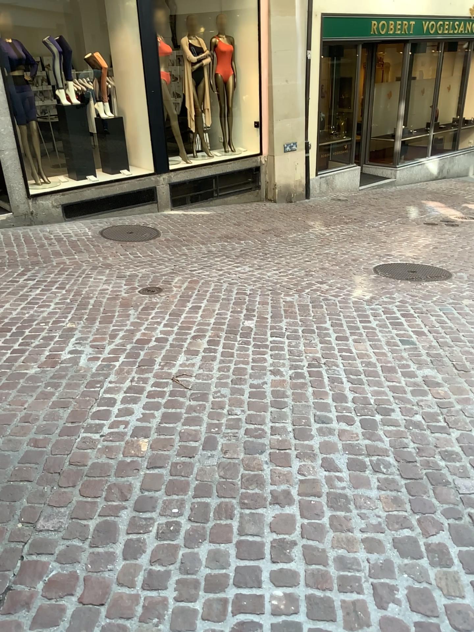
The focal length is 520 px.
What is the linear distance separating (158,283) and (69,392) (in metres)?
1.83

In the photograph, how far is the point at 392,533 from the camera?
1.87 metres

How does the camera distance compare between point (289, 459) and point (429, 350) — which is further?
point (429, 350)

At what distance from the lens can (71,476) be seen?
213cm

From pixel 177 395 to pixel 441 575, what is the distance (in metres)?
1.46

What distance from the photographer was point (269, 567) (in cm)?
174

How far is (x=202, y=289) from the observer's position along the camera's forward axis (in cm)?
428

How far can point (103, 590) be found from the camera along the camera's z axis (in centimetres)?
168

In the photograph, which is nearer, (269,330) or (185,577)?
(185,577)

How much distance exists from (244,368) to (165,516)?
1.17 meters

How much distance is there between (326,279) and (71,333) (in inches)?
87.4

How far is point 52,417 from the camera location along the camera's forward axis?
2.49 m

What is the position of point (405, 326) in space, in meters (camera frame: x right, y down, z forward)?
(1.14, 0.08, 3.59)

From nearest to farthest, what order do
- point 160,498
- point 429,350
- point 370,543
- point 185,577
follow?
point 185,577
point 370,543
point 160,498
point 429,350

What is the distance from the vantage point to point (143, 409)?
2566 mm

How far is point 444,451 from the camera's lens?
229 cm

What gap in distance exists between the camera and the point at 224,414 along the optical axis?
2543 millimetres

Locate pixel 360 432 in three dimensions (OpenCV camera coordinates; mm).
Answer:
(565, 544, 2424)

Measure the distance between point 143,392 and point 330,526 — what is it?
3.99 ft

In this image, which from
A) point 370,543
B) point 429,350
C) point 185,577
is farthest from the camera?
point 429,350

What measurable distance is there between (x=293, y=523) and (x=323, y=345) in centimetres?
152

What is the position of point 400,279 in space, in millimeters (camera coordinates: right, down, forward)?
(1407, -306, 4559)
